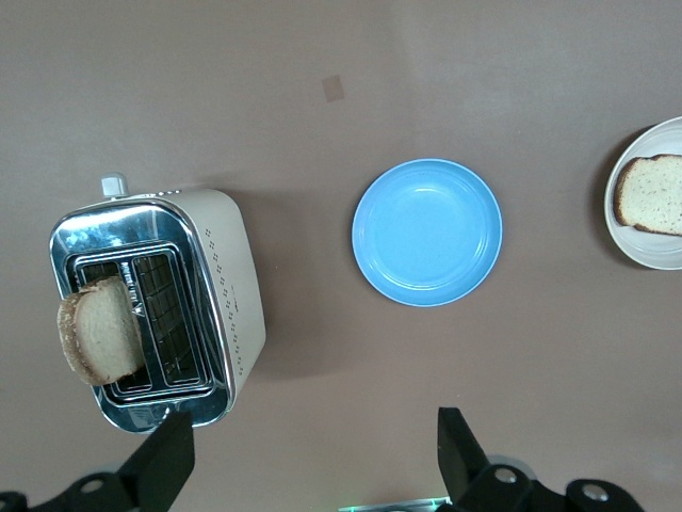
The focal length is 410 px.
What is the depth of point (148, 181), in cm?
56.3
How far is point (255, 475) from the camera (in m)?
0.666
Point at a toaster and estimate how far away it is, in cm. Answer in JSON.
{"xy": [176, 244], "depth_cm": 39.5}
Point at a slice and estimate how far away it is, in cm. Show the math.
Pixel: (98, 325)
Edges: (84, 286), (113, 381)
Span in pixels = sqrt((113 - 84)**2 + (381 - 286)**2) = 99 px
Physical span ~ 9.7 cm
Distance = focal length * physical span / span in pixels = 410 * 9.7 / 99 = 40.2 cm
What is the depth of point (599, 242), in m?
0.568
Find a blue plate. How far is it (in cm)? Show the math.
Pixel: (427, 223)
Edges: (352, 233), (501, 233)
Span in pixels = 501 - 352 = 149 px
Physical span ~ 19.8 cm
Distance = focal length * physical span / span in pixels = 410 * 19.8 / 149 = 54.5 cm
